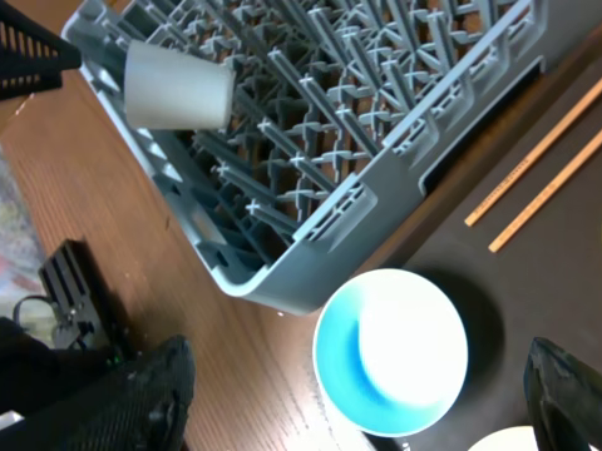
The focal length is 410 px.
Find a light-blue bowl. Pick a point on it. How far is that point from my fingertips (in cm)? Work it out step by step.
Where the fingertips would meet: pixel (352, 373), depth ≈ 9.5 cm
Light-blue bowl: pixel (386, 417), depth ≈ 30.7 cm
Ahead = object depth − fingertip depth = 30.7 − 9.5 = 21.2 cm
Right of the fingertips ≈ 2.5 cm
Down from the fingertips ≈ 11.2 cm
Distance = √(ahead² + right² + down²) = √(21.2² + 2.5² + 11.2²) = 24.1 cm
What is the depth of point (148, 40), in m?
0.572
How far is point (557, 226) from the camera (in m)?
0.324
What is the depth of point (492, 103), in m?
0.341
